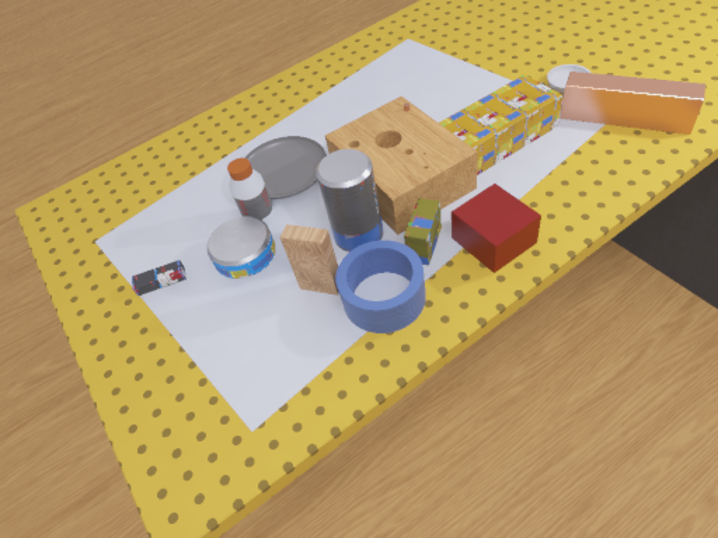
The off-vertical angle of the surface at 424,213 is 90 degrees.
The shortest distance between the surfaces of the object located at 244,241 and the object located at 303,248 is 5.5 centimeters.
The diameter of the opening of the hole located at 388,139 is 3.7 centimeters.
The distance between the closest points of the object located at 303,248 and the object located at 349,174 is 4.5 centimeters.
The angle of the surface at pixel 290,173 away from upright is 90 degrees.
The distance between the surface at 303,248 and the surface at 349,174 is 9.9 centimeters.
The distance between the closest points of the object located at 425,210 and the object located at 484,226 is 1.7 centimeters.
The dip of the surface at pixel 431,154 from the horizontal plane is 0 degrees.
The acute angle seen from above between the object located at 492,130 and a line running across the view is 34 degrees.
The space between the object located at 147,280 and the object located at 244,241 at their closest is 4.0 centimeters.
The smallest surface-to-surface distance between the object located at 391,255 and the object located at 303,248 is 0.7 centimeters.
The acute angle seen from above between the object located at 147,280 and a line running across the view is 18 degrees.
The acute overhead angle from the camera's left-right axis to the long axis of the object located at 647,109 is 23 degrees.
